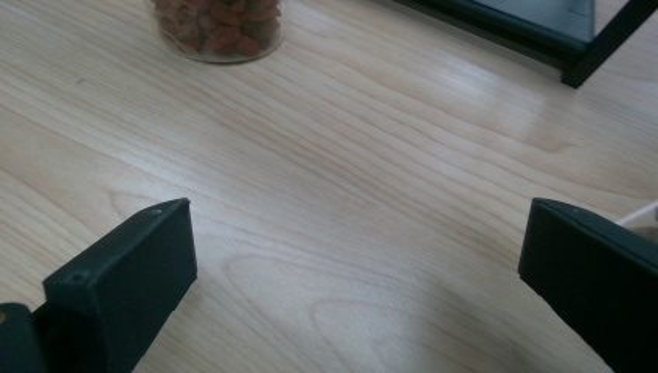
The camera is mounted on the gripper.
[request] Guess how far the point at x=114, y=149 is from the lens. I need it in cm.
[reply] 12.2 centimetres
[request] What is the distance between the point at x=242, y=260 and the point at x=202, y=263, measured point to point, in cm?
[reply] 1.2 centimetres
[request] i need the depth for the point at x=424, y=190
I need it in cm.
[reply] 13.3 centimetres
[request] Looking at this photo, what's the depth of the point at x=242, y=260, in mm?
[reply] 107 millimetres
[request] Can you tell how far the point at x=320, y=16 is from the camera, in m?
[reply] 0.190 metres
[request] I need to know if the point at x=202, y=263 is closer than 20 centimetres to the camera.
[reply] yes
